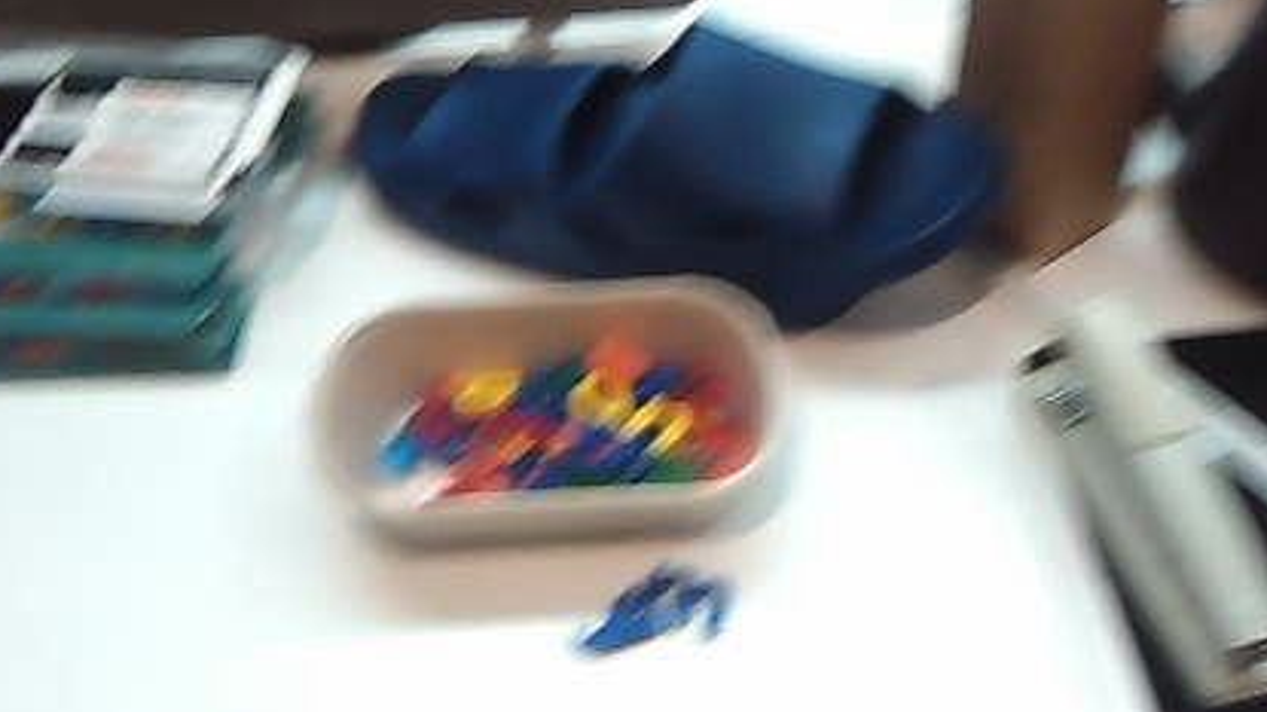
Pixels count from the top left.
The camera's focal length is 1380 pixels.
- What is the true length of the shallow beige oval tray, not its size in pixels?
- 0.189 m
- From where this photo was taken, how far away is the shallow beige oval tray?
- 0.604 m
